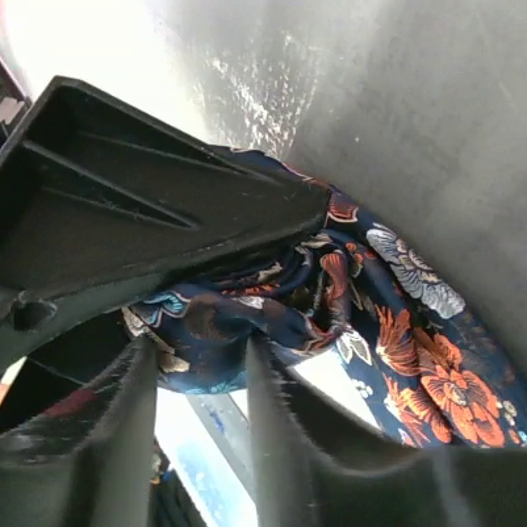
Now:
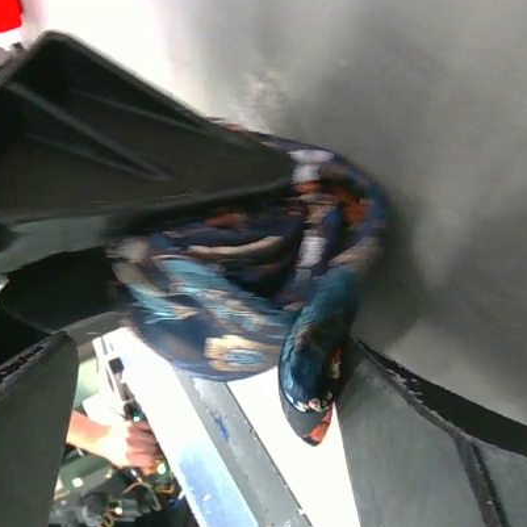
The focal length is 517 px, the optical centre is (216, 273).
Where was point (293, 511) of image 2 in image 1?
hidden
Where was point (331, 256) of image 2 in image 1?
moved
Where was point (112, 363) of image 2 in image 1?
hidden
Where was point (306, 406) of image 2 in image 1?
moved
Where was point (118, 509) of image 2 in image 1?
hidden
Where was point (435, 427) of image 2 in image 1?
on the gripper
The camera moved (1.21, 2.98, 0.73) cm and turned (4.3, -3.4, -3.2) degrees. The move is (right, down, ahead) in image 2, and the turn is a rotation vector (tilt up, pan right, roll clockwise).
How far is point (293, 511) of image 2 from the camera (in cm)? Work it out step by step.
Match in image 1: hidden, so can't triangulate
Depth by eye ≈ 31.0 cm
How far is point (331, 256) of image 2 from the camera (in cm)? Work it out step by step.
Match in image 1: it moved, so can't triangulate
Depth by eye ≈ 13.1 cm
